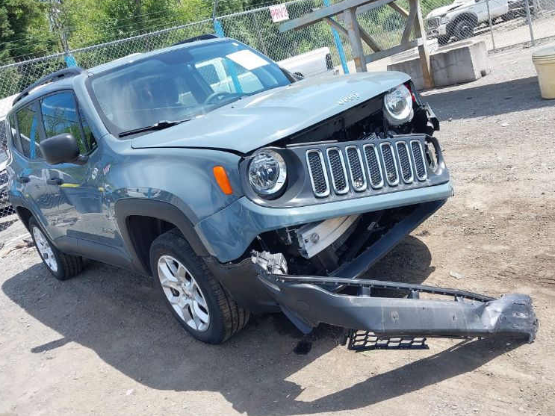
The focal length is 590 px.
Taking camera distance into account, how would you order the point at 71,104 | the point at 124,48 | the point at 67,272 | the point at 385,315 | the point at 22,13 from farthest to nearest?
the point at 22,13 > the point at 124,48 > the point at 67,272 > the point at 71,104 > the point at 385,315

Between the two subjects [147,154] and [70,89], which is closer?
[147,154]

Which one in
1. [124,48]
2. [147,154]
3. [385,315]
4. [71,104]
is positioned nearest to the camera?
[385,315]

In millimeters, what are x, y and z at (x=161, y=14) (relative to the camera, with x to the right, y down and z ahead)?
(-4797, -8012, 24276)

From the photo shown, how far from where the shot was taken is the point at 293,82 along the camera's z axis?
16.3 feet

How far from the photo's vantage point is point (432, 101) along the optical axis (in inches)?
425

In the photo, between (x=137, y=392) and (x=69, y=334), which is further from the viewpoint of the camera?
(x=69, y=334)

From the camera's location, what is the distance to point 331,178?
336 centimetres

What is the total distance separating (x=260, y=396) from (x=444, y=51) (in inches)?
405

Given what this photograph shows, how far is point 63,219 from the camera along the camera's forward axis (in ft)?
16.8

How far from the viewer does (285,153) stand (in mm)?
3338

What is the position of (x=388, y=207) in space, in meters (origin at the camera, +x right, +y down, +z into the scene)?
(0.66, 0.00, 3.51)

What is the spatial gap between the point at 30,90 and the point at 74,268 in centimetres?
193

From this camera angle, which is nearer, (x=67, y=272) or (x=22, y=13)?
(x=67, y=272)

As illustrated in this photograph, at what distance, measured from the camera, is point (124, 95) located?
173 inches

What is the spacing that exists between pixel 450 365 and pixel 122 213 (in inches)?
91.3

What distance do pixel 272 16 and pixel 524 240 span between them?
39.2 feet

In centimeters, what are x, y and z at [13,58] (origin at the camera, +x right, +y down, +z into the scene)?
(-1083, -612, 2396)

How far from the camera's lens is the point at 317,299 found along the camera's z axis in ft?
9.89

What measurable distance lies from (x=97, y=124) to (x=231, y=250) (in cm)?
166

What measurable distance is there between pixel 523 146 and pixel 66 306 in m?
5.15

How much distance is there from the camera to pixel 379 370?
3.36 metres

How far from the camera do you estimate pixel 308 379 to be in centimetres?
344
